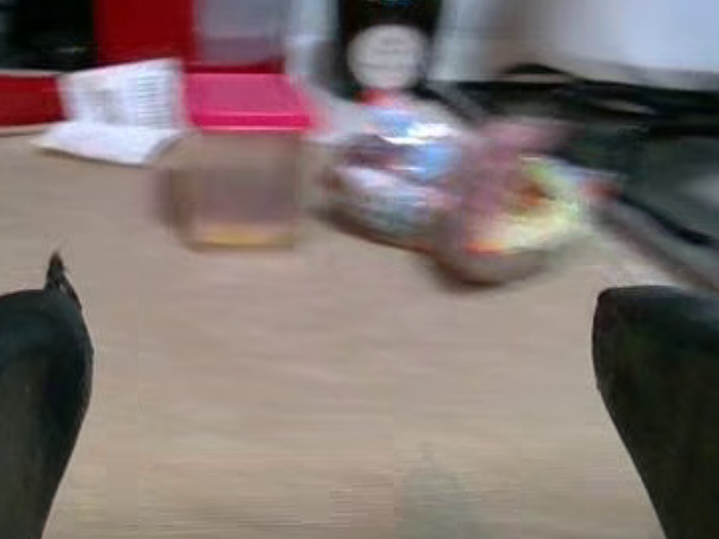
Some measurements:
### From the camera's point of view, is the crinkly wrapped packet near (476, 206) more than 20cm away?
[A] Yes [B] No
A

### Tell me how far into the scene the beige cloth near (284, 414) sits, measured from the camera.
[A] 25.3cm [B] 47.4cm
A

### Give the depth of the pink lid near (248, 102) relative to the camera.
[A] 282.2cm [B] 70.4cm [C] 35.1cm [D] 140.9cm
C

### Depth reading at pixel (698, 398)?
[A] 2.9cm [B] 8.4cm [C] 1.7cm [D] 4.9cm
B

### How long would a straight line from the beige cloth near (284, 414) to the pink lid near (248, 102) be?
[A] 9.3cm [B] 15.6cm
B

### Depth of pixel (248, 176) from the viewer?
[A] 19.0cm [B] 5.8cm [C] 10.5cm [D] 34.3cm
D

### So how far away from us is pixel (58, 184) in this picture?
[A] 41.8cm [B] 83.8cm [C] 10.4cm [D] 20.9cm
A

